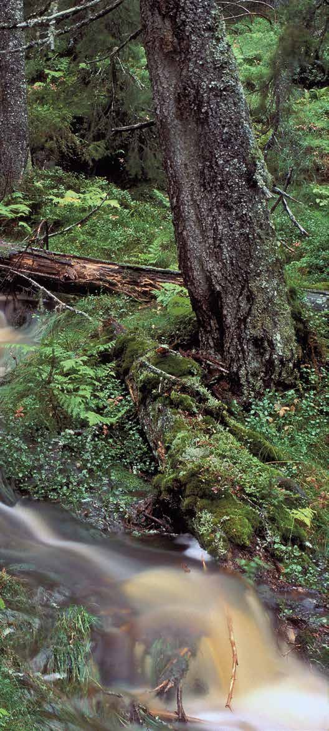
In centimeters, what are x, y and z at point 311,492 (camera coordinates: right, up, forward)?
(122, -105, 445)

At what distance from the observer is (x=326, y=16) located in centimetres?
672

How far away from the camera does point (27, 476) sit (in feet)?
16.2

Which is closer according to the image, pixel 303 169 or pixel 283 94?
pixel 283 94

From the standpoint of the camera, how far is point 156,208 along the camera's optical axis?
12.0 meters

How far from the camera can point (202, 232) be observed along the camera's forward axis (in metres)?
5.33

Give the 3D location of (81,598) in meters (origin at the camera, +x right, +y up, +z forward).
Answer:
(-0.57, -1.59, 3.66)

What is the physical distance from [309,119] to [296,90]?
21.6 ft

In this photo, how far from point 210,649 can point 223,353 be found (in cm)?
305

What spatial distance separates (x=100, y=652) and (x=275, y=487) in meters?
1.69

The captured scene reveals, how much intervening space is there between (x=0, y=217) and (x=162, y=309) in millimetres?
5190

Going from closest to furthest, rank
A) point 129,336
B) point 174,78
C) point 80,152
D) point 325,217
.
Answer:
1. point 174,78
2. point 129,336
3. point 325,217
4. point 80,152

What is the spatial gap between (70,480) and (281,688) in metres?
2.51

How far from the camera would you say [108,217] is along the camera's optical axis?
11180 millimetres

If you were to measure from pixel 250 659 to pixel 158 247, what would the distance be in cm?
765

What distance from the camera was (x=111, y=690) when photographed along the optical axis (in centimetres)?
297

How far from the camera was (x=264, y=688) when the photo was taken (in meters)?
3.06

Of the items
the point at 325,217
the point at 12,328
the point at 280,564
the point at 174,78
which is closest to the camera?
the point at 280,564

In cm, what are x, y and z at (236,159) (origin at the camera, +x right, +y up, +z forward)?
(68, 196, 510)

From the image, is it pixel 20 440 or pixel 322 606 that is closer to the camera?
pixel 322 606

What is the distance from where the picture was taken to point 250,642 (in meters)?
3.29

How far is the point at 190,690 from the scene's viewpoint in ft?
9.93

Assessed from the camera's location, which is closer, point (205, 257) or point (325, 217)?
point (205, 257)
